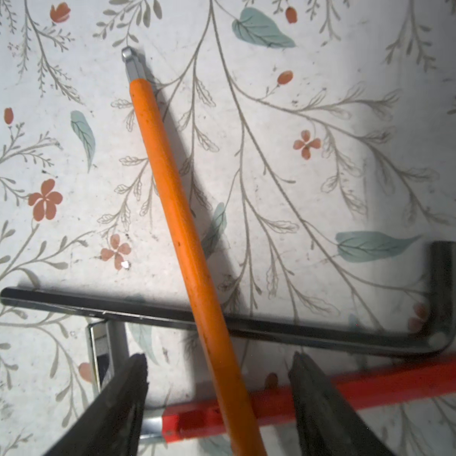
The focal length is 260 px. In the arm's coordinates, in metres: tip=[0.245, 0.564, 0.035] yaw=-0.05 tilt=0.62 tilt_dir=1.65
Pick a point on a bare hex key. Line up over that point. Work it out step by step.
Bare hex key: at (303, 331)
Where the gripper would land: (218, 366)
Offset right in the picture ≈ 0.036 m
Offset up in the picture ≈ 0.008 m
Picture right, in the arm's axes = (cos(yaw), sin(yaw)) = (cos(-0.05), sin(-0.05)) = (0.999, -0.050)
Picture up, in the arm's axes = (-sin(yaw), cos(yaw)) = (0.050, 0.999)
Move = offset right × picture right + offset up × picture up = 0.036 × (0.999, -0.050) + 0.008 × (0.050, 0.999) = (0.036, 0.006) m
Goal = tip + move = (0.245, 0.564) + (0.036, 0.006) = (0.281, 0.570) m
Distance to move = √(0.036² + 0.006²) = 0.036 m
Already lined up (within 0.02 m)? 0.036 ≥ 0.02, so no
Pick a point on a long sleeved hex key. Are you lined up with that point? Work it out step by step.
Long sleeved hex key: at (180, 220)
Where the gripper would land: (218, 366)
Offset right in the picture ≈ -0.016 m
Offset up in the picture ≈ 0.052 m
Picture right, in the arm's axes = (cos(yaw), sin(yaw)) = (cos(-0.05), sin(-0.05)) = (0.999, -0.050)
Picture up, in the arm's axes = (-sin(yaw), cos(yaw)) = (0.050, 0.999)
Move = offset right × picture right + offset up × picture up = -0.016 × (0.999, -0.050) + 0.052 × (0.050, 0.999) = (-0.013, 0.053) m
Goal = tip + move = (0.245, 0.564) + (-0.013, 0.053) = (0.232, 0.617) m
Distance to move = √((-0.013)² + 0.053²) = 0.055 m
Lined up (within 0.02 m)? 0.055 ≥ 0.02, so no
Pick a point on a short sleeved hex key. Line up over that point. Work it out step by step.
Short sleeved hex key: at (401, 379)
Where the gripper would land: (218, 366)
Offset right in the picture ≈ 0.070 m
Offset up in the picture ≈ -0.006 m
Picture right, in the arm's axes = (cos(yaw), sin(yaw)) = (cos(-0.05), sin(-0.05)) = (0.999, -0.050)
Picture up, in the arm's axes = (-sin(yaw), cos(yaw)) = (0.050, 0.999)
Move = offset right × picture right + offset up × picture up = 0.070 × (0.999, -0.050) + (-0.006) × (0.050, 0.999) = (0.070, -0.009) m
Goal = tip + move = (0.245, 0.564) + (0.070, -0.009) = (0.315, 0.555) m
Distance to move = √(0.070² + (-0.009)²) = 0.071 m
Already lined up (within 0.02 m)? 0.071 ≥ 0.02, so no
